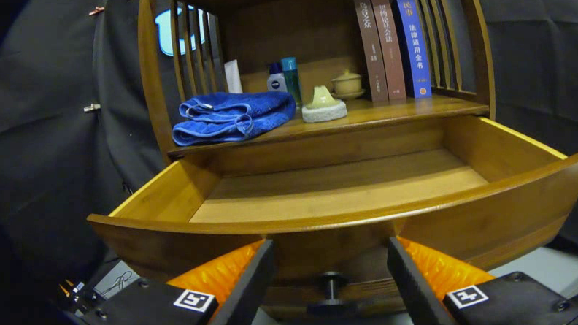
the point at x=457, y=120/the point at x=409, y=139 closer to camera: the point at x=457, y=120
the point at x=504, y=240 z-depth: 0.120 m
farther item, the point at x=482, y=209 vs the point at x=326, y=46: the point at x=326, y=46
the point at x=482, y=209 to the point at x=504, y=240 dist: 0.058 m
